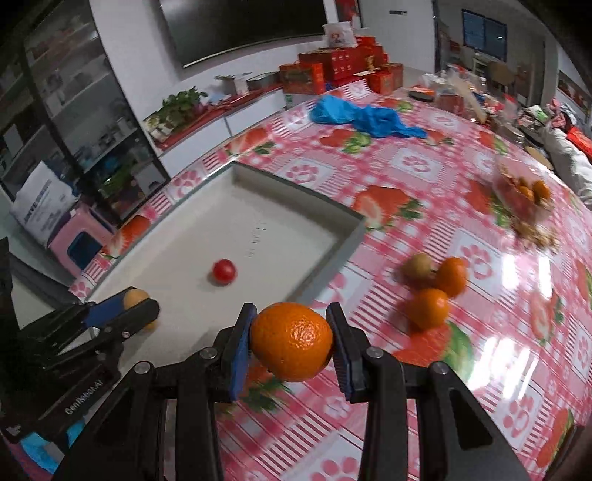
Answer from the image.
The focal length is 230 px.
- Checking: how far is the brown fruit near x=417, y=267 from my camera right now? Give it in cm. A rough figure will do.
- It's roughly 18 cm from the lens.
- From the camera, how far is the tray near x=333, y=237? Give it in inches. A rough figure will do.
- I'd estimate 9 in.
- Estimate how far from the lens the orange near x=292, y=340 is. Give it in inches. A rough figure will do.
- 3 in from the camera.
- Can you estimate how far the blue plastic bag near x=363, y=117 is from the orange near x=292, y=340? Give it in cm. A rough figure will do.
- Around 43 cm.
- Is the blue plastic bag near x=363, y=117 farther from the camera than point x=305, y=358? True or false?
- true
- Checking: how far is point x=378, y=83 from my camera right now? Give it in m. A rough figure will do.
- About 1.63 m from the camera.
